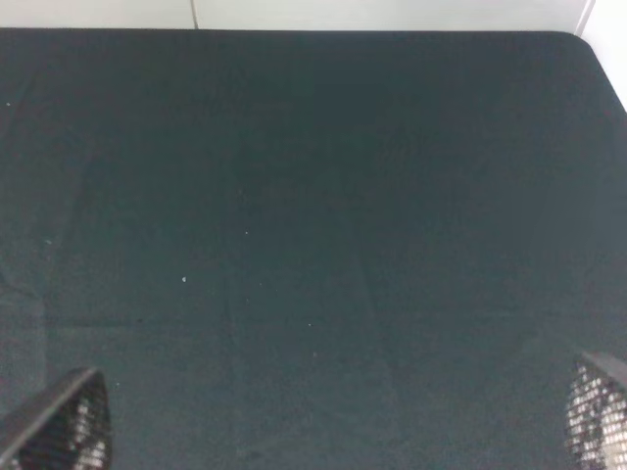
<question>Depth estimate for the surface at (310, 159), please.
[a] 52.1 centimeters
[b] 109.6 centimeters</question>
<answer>a</answer>
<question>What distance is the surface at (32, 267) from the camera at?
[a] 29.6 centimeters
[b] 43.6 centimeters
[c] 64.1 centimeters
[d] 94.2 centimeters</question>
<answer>b</answer>
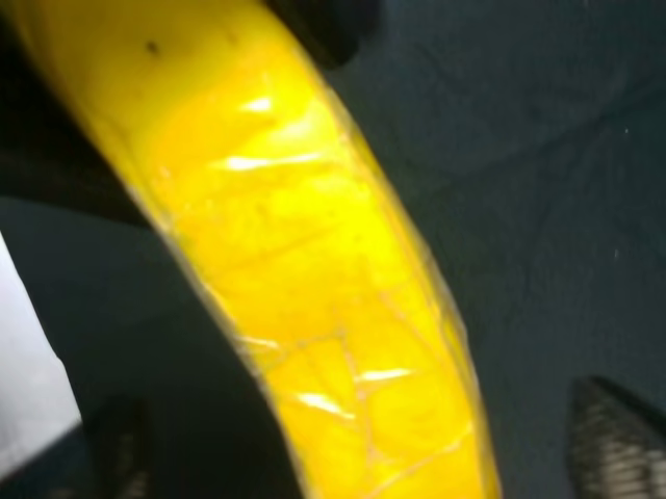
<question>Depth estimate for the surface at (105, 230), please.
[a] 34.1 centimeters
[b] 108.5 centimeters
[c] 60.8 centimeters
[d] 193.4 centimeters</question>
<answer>a</answer>
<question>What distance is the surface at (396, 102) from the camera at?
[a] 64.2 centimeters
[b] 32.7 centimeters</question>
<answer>b</answer>
